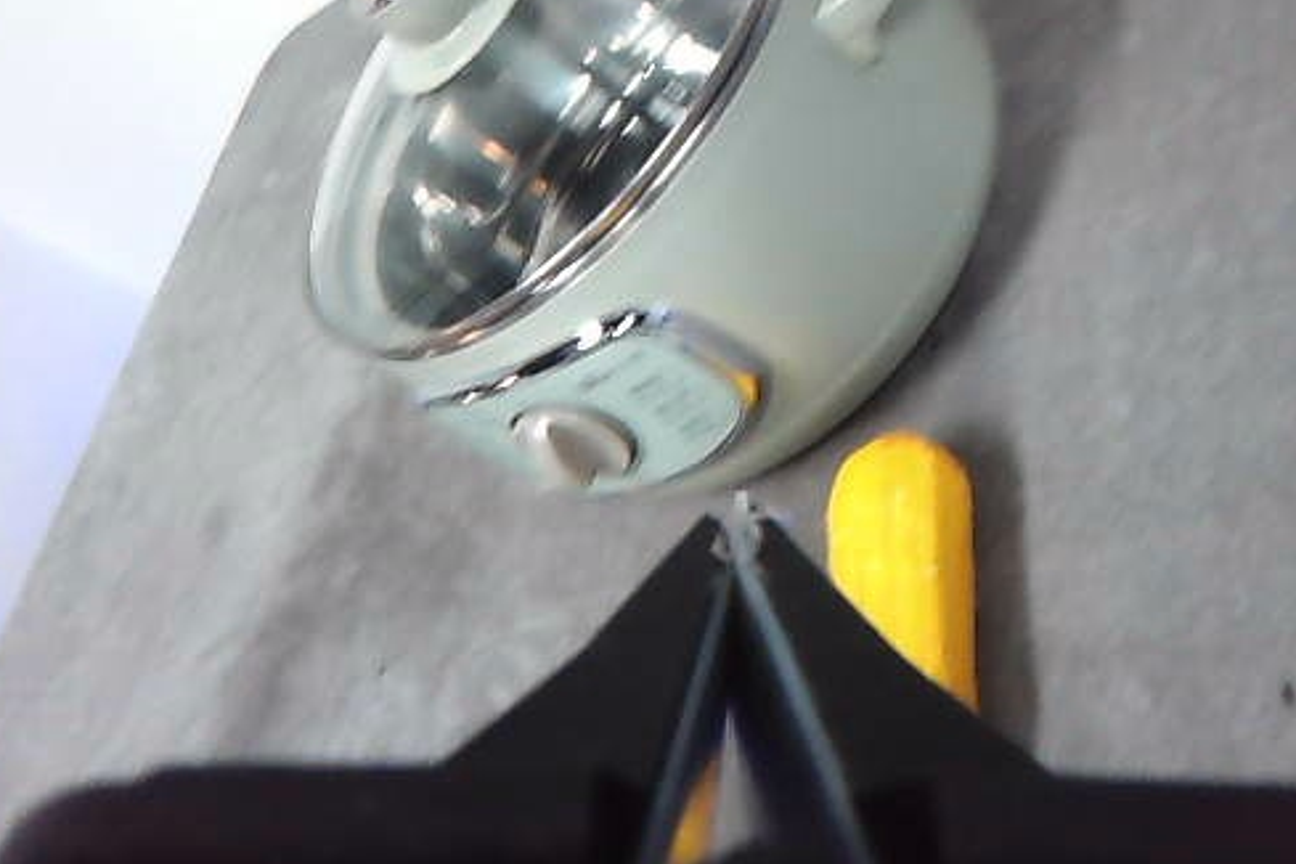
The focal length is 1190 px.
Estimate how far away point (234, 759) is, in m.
0.599
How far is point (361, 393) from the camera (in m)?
0.699
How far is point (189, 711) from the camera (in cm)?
65.7
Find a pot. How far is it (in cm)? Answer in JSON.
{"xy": [754, 210], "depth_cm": 34.7}
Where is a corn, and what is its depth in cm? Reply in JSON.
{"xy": [905, 565], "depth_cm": 33.9}
